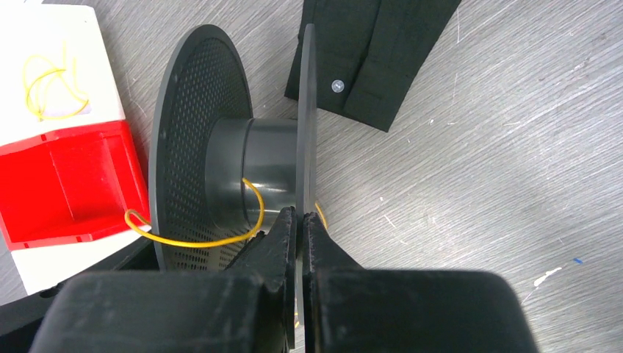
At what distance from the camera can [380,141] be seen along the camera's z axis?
307mm

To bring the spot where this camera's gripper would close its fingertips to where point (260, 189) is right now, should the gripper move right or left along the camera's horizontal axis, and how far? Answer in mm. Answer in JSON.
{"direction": "left", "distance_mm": 24}

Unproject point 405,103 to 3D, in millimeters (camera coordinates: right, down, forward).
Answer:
(91, -71, 293)

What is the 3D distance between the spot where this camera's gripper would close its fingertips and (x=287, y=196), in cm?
3.7

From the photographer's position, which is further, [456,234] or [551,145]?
[456,234]

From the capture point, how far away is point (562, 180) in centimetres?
27.1

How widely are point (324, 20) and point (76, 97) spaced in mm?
322

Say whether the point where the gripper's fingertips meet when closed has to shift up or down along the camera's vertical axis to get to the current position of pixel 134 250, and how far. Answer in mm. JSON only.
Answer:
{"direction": "down", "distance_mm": 19}

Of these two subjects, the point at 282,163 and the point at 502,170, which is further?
the point at 502,170

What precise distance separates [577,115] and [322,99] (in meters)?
0.21

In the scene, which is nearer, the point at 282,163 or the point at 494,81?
the point at 282,163

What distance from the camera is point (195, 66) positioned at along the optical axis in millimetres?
169

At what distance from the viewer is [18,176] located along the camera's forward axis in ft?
1.29

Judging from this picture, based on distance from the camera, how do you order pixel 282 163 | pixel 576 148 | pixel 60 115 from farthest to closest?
pixel 60 115, pixel 576 148, pixel 282 163

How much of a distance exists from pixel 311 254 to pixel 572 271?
31.3 cm

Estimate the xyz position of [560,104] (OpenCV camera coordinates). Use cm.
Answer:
(20.8, -6.2, 25.9)

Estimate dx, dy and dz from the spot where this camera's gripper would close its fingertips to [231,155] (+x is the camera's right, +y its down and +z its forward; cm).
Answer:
(-4.1, -3.2, 3.5)

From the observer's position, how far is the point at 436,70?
280mm

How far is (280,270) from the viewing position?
80 mm

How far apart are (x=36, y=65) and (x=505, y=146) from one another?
545 millimetres

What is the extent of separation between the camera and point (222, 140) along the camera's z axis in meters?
0.19

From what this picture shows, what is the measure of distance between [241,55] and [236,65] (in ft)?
0.40

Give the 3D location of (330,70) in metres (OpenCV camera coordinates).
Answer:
(0.021, -0.104, 0.301)

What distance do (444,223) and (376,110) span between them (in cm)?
12.8

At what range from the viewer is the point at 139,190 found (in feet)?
1.19

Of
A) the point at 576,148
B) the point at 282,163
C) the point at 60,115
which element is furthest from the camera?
the point at 60,115

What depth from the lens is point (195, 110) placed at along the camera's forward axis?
0.563ft
